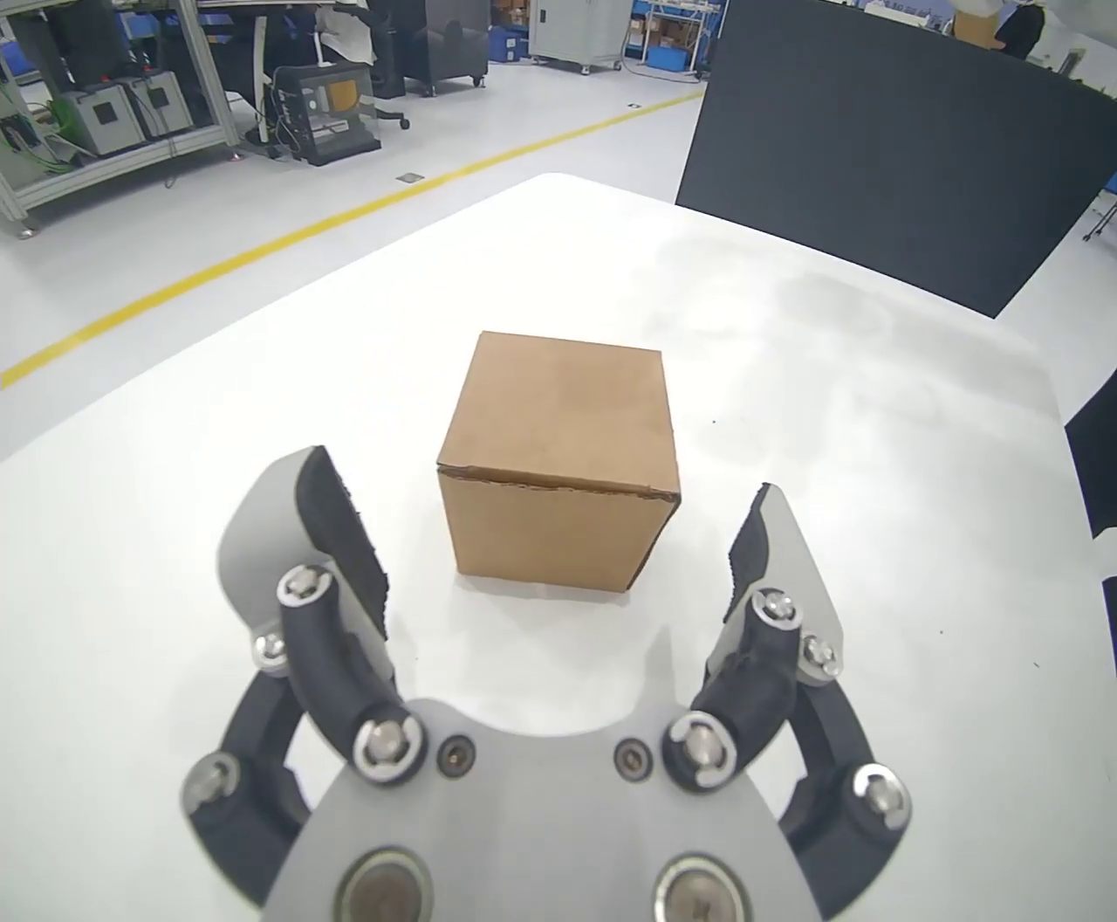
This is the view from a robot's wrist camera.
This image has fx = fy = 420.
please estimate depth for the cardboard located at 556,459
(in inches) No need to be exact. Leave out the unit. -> 6
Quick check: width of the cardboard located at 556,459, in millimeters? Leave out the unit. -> 81
